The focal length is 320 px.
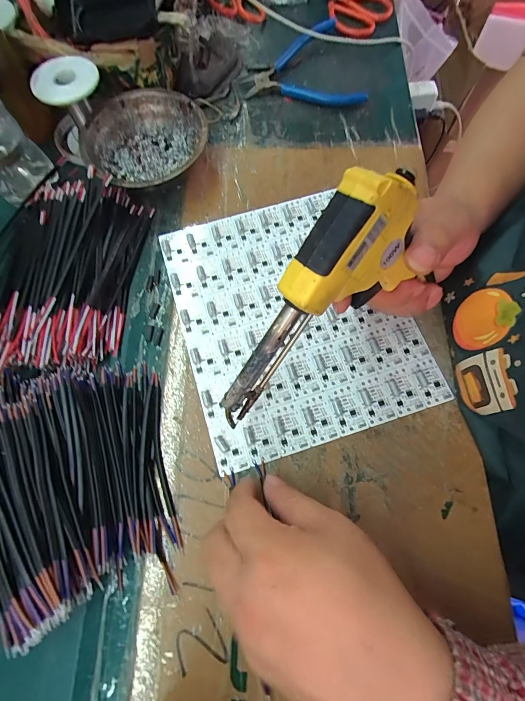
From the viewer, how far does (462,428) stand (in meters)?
0.265

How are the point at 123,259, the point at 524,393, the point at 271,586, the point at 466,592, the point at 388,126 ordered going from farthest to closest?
the point at 388,126 > the point at 123,259 > the point at 466,592 > the point at 524,393 > the point at 271,586

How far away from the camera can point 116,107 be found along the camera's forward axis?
0.349 meters

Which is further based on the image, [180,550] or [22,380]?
[22,380]

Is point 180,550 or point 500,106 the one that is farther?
point 500,106

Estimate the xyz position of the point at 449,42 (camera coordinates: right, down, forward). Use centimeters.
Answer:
(29.2, -47.9, 50.6)

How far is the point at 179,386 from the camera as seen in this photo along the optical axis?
0.283 metres

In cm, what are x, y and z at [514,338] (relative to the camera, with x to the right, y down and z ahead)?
(17.3, -0.8, 22.2)

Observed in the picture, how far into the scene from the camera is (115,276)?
0.311 meters

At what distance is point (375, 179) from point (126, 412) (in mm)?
249

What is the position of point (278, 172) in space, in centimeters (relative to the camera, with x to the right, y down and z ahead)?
(1.7, -19.4, 35.5)

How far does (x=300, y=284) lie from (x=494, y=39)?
120.7cm

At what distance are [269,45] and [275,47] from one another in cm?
1.2

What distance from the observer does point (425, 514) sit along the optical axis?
247 mm

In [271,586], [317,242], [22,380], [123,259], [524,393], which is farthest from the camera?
[123,259]

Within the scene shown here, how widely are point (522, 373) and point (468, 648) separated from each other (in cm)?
15.2

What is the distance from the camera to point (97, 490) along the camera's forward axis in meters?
0.244

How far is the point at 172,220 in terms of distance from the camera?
0.345 meters

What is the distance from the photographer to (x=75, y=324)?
28.5 centimetres

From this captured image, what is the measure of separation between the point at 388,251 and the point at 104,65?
372 millimetres

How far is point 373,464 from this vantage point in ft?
0.852

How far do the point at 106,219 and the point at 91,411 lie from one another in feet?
0.630

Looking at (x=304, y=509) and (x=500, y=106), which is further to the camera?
(x=500, y=106)
